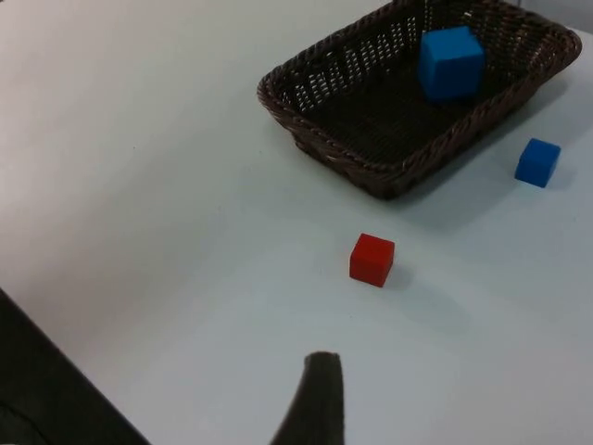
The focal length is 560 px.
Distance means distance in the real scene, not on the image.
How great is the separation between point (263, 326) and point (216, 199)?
0.154 m

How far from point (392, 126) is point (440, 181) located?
85 mm

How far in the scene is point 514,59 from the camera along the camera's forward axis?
62.5cm

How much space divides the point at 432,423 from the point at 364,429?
4.7cm

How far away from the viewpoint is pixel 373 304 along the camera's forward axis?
1.505 ft

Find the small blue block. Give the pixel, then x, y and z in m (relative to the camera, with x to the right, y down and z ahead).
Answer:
(537, 161), at (0.219, -0.070, 0.514)

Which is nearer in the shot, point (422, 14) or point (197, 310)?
point (197, 310)

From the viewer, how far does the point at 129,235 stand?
52.4cm

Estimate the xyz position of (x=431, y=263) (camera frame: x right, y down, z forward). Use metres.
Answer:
(0.116, 0.021, 0.482)

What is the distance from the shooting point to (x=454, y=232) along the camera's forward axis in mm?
503

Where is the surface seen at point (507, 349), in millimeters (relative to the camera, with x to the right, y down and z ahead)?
(158, 83, 426)

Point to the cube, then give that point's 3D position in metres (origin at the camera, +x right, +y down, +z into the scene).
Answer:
(450, 63), at (0.153, -0.173, 0.562)

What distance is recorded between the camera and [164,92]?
66.7cm

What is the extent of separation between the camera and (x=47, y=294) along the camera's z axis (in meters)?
0.487

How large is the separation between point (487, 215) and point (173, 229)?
28.8 cm

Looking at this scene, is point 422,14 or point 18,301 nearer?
point 18,301

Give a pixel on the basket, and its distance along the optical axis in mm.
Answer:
(324,139), 502 mm

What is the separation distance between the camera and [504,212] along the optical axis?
20.26 inches

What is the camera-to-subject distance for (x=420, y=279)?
0.472 meters

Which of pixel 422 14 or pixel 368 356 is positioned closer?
pixel 368 356
